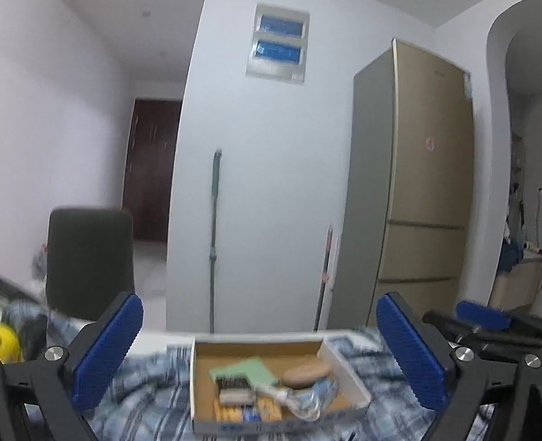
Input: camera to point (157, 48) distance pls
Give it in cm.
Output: 251.7 cm
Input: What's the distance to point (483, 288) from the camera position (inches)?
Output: 52.2 in
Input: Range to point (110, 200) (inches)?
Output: 132.0 in
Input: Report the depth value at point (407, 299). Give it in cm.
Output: 114.3 cm
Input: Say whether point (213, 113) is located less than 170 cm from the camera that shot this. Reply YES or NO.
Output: YES
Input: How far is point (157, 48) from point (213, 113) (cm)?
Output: 199.7 cm
